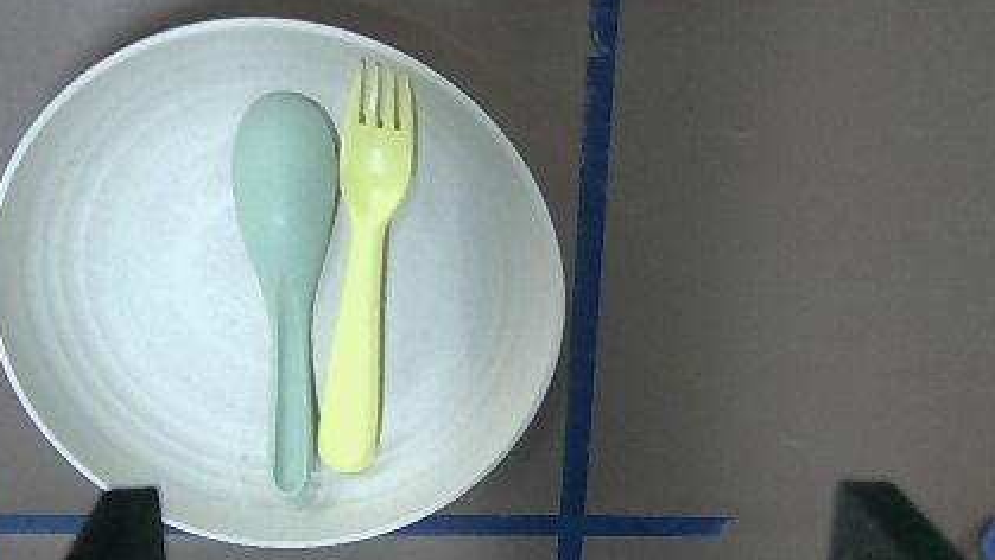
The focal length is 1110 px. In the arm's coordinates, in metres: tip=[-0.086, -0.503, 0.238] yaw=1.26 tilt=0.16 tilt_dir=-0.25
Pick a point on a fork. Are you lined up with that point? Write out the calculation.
Fork: at (383, 119)
Where the gripper would land: (457, 111)
Error right in the picture ≈ -0.025 m
Error up in the picture ≈ -0.003 m
Picture right, in the arm's axes = (cos(yaw), sin(yaw)) = (cos(1.26), sin(1.26)) = (0.306, 0.952)
Picture up, in the arm's axes = (-sin(yaw), cos(yaw)) = (-0.952, 0.306)
Move = error right × picture right + error up × picture up = -0.025 × (0.306, 0.952) + (-0.003) × (-0.952, 0.306) = (-0.005, -0.025) m
New position = tip + move = (-0.086, -0.503) + (-0.005, -0.025) = (-0.091, -0.528) m
Distance to move = √((-0.005)² + (-0.025)²) = 0.025 m
Lined up (within 0.02 m)? 0.025 ≥ 0.02, so no
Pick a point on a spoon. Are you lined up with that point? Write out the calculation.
Spoon: at (283, 145)
Where the gripper would land: (457, 111)
Error right in the picture ≈ -0.059 m
Error up in the picture ≈ -0.012 m
Picture right, in the arm's axes = (cos(yaw), sin(yaw)) = (cos(1.26), sin(1.26)) = (0.306, 0.952)
Picture up, in the arm's axes = (-sin(yaw), cos(yaw)) = (-0.952, 0.306)
Move = error right × picture right + error up × picture up = -0.059 × (0.306, 0.952) + (-0.012) × (-0.952, 0.306) = (-0.007, -0.060) m
New position = tip + move = (-0.086, -0.503) + (-0.007, -0.060) = (-0.093, -0.563) m
Distance to move = √((-0.007)² + (-0.060)²) = 0.060 m
Lined up (within 0.02 m)? 0.060 ≥ 0.02, so no
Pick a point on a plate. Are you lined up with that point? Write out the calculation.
Plate: at (129, 328)
Where the gripper would land: (457, 111)
Error right in the picture ≈ -0.122 m
Error up in the picture ≈ -0.084 m
Picture right, in the arm's axes = (cos(yaw), sin(yaw)) = (cos(1.26), sin(1.26)) = (0.306, 0.952)
Picture up, in the arm's axes = (-sin(yaw), cos(yaw)) = (-0.952, 0.306)
Move = error right × picture right + error up × picture up = -0.122 × (0.306, 0.952) + (-0.084) × (-0.952, 0.306) = (0.043, -0.142) m
New position = tip + move = (-0.086, -0.503) + (0.043, -0.142) = (-0.043, -0.645) m
Distance to move = √(0.043² + (-0.142)²) = 0.148 m
Lined up (within 0.02 m)? 0.148 ≥ 0.02, so no
